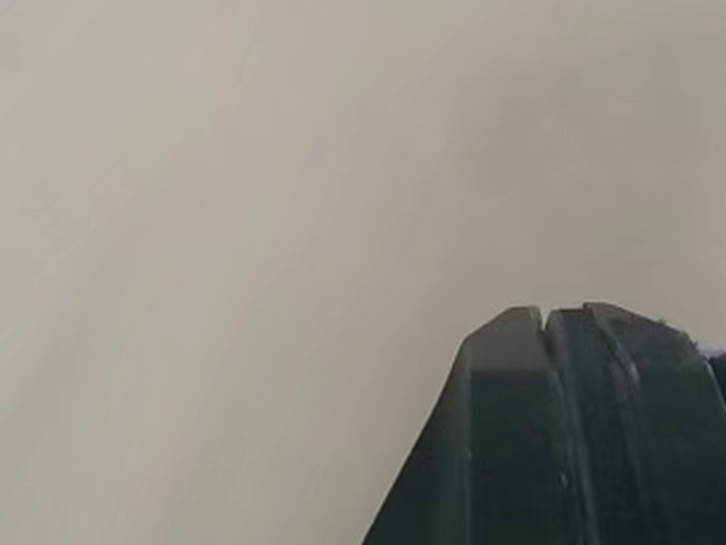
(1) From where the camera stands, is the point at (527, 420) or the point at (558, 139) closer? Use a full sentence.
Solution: When the point at (527, 420) and the point at (558, 139) are compared by distance to the camera, the closer is the point at (527, 420).
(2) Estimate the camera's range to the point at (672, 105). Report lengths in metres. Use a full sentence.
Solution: The z-distance from the camera to the point at (672, 105) is 0.153 meters.
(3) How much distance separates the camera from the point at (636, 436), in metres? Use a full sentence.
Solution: The depth of the point at (636, 436) is 0.064 meters.
